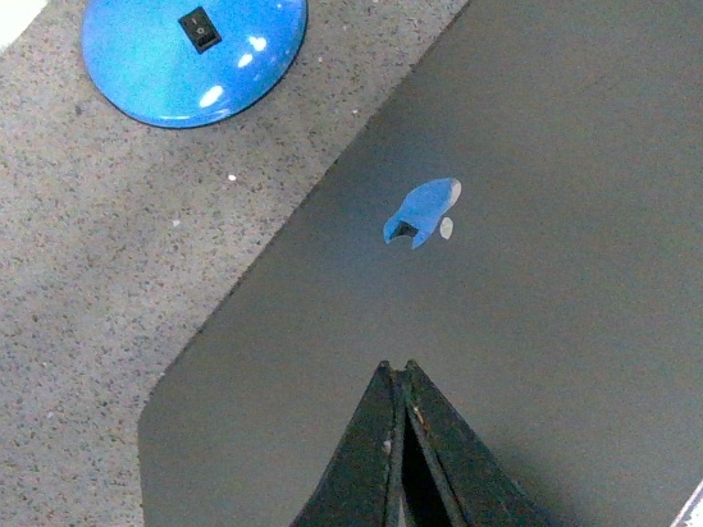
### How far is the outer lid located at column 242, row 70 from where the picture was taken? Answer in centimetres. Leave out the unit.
28.6

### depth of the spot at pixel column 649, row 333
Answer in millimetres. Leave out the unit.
114

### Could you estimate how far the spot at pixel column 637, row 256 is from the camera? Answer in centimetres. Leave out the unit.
12.7

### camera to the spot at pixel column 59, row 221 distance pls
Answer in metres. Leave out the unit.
0.295

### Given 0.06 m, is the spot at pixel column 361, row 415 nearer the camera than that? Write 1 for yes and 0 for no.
0

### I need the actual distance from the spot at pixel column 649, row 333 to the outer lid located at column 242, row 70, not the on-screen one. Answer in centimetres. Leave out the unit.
24.7

